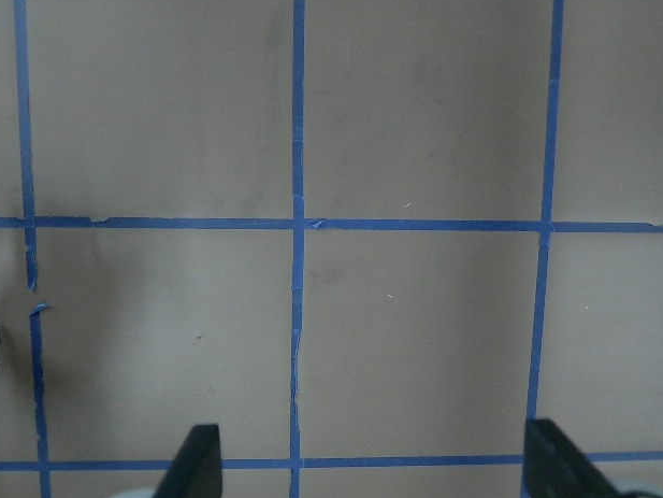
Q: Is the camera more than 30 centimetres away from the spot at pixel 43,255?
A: yes
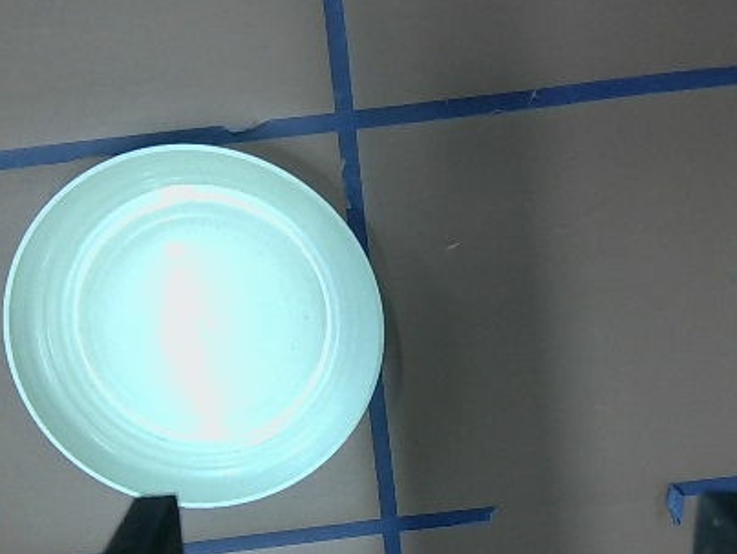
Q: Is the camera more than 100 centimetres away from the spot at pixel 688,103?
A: no
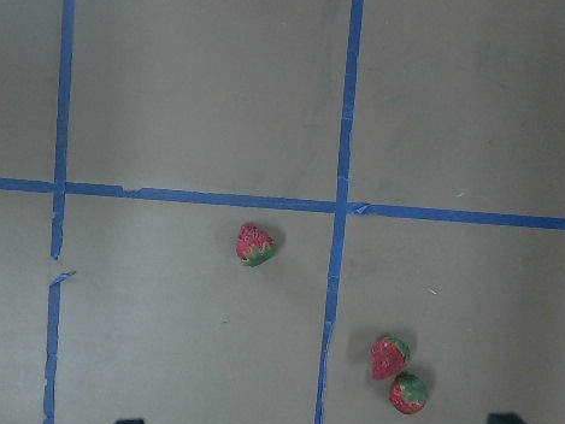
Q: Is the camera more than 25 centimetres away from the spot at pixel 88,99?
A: yes
